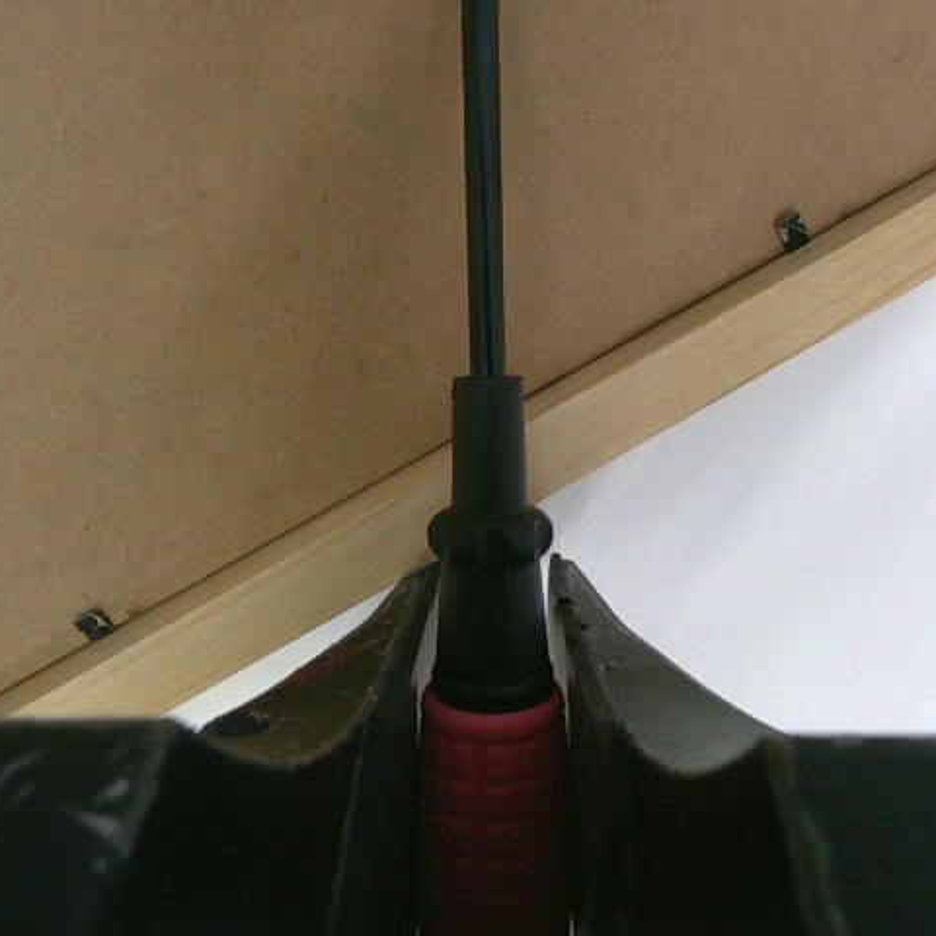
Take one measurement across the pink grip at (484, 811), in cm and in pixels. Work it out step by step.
Actual size ≈ 1.8 cm
Edges: (422, 811), (562, 811)
Size in pixels = 562 − 422 = 140 px
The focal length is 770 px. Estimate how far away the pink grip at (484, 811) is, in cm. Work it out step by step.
Distance = focal length × actual size / size in pixels = 770 × 1.8 / 140 = 9.9 cm
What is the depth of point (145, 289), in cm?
11.9
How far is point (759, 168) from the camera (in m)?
0.14
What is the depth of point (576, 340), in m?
0.15
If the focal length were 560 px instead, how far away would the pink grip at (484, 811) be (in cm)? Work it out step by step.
Distance = focal length × actual size / size in pixels = 560 × 1.8 / 140 = 7.2 cm
